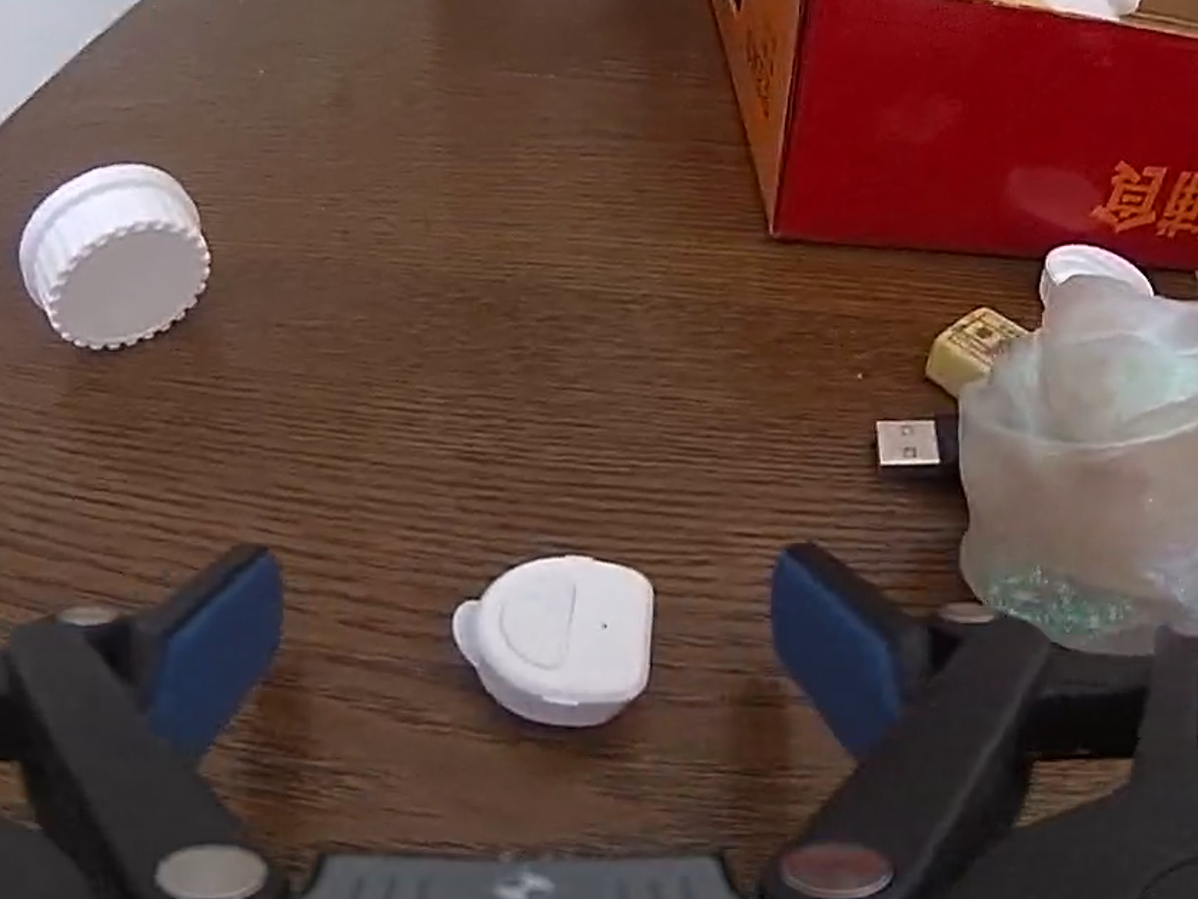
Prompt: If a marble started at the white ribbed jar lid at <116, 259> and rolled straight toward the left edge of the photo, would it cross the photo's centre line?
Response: no

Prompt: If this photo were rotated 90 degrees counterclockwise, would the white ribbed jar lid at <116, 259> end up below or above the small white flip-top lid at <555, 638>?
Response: below

